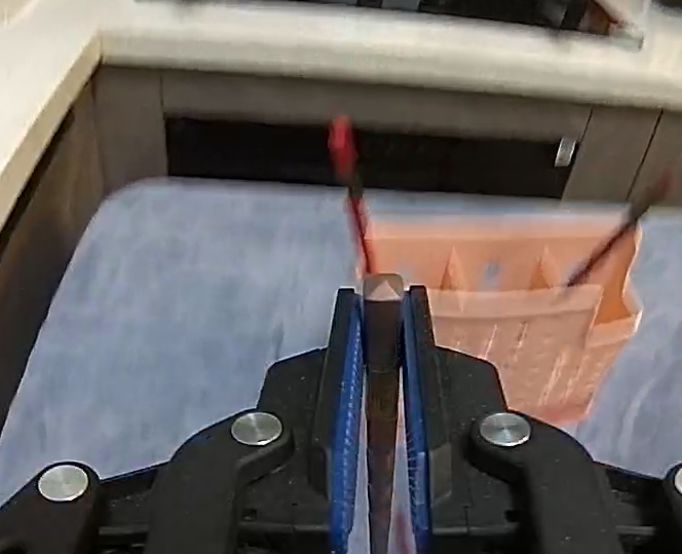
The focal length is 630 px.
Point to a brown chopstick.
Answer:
[381, 504]

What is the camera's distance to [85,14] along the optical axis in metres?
0.715

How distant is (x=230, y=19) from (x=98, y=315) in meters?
0.443

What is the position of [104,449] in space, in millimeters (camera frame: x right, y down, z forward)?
(-160, 124, 402)

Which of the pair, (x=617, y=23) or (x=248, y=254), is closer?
(x=248, y=254)

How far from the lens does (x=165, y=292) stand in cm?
50.9

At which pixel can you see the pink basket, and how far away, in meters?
[544,345], 0.370 meters

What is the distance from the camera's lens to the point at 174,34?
70.0 cm

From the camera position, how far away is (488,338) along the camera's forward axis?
359mm

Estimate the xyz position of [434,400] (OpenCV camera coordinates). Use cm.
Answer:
(1.4, 1.9, 9.2)

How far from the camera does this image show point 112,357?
18.00 inches

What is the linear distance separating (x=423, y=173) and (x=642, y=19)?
500 mm

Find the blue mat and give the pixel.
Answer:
(175, 297)

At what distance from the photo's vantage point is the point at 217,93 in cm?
77.4

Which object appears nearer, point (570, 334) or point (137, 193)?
point (570, 334)

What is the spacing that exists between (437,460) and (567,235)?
338 mm

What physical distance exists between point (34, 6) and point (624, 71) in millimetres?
816

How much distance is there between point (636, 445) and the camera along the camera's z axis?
1.406ft

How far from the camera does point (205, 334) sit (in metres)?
0.485

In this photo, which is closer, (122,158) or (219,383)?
(219,383)
